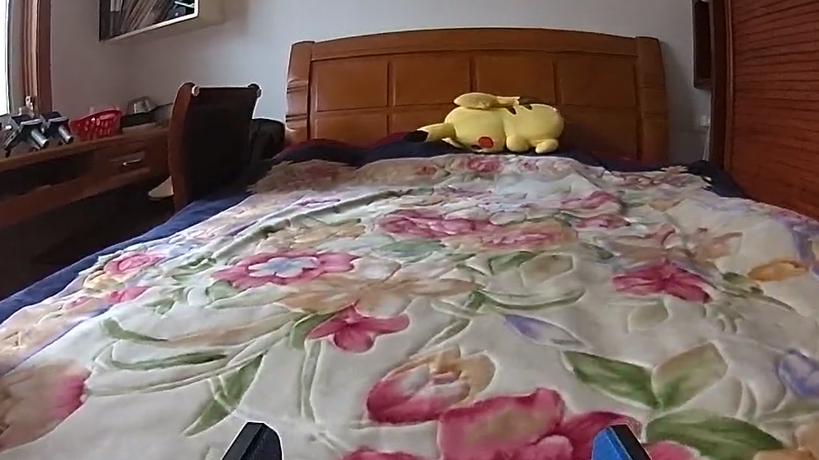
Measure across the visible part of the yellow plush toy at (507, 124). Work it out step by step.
Real span ≈ 37.3 cm
Opposite edges: (445, 117), (561, 131)
Apparent span = √((561 - 445)² + (131 - 117)²) = 117 px
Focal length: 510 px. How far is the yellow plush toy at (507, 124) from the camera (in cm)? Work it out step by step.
Depth = focal length × real span / apparent span = 510 × 37.3 / 117 = 162.6 cm
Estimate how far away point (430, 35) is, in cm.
170.4
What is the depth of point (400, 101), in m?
1.76
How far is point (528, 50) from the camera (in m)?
1.67
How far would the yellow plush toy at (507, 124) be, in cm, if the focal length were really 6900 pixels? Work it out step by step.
Depth = focal length × real span / apparent span = 6900 × 37.3 / 117 = 2199.7 cm
